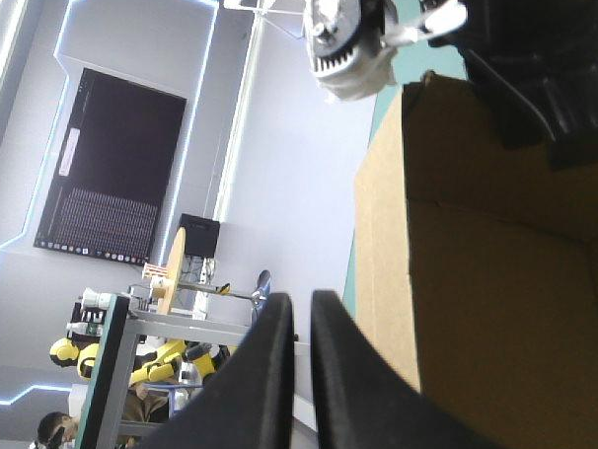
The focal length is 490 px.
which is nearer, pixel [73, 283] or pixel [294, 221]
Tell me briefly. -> Pixel [294, 221] is nearer the lens.
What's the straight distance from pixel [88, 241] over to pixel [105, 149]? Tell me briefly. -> Just about 1.04m.
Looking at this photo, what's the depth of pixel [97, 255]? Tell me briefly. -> Looks like 5.44m.
